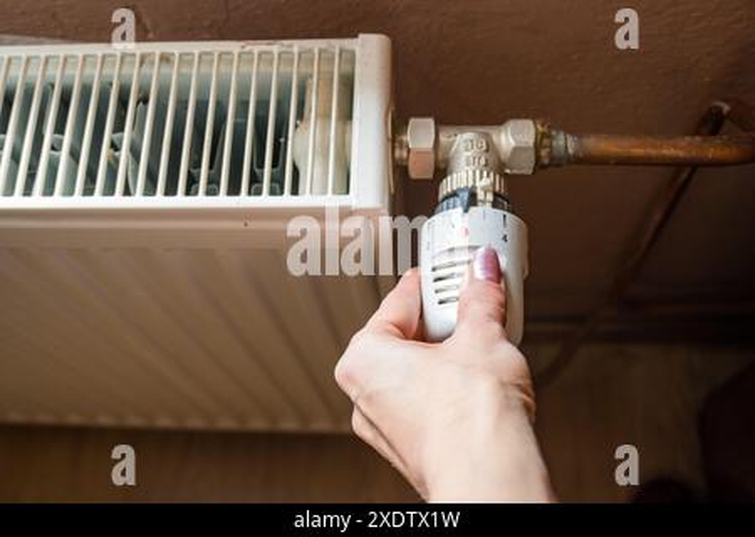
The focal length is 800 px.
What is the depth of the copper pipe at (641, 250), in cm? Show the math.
Endpoints: (746, 104), (535, 376)
Actual span ≈ 37.7 cm
Span in pixels = √((746 − 535)² + (376 − 104)²) = 344 px
Distance = focal length × actual span / span in pixels = 800 × 37.7 / 344 = 87.7 cm
